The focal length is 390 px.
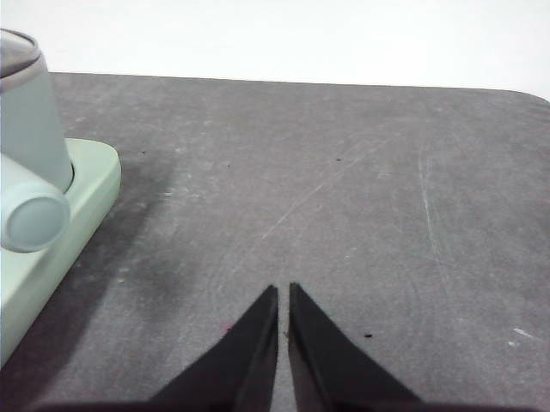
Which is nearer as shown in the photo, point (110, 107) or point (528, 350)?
point (528, 350)

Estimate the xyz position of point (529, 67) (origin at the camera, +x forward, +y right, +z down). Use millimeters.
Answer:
(644, 411, -229)

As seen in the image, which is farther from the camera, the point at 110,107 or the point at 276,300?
the point at 110,107

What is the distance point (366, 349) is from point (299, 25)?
0.55m

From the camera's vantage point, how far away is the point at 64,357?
0.23 m

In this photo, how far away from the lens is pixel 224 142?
1.545ft

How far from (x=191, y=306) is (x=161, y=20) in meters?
0.55

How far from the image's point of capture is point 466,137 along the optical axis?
1.657ft

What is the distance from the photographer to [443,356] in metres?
0.24

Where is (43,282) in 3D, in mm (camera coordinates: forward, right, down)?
(222, -136, 45)

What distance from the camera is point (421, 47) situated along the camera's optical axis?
0.64 m

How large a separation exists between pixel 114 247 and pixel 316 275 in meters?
0.16

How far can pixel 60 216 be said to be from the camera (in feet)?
0.55

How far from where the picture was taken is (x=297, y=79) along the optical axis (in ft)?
2.22

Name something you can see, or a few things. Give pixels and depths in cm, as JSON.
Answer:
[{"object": "steamer", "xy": [30, 120], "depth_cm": 23.0}]

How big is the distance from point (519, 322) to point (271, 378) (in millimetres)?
226

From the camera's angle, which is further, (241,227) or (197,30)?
(197,30)

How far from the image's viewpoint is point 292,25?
633 millimetres
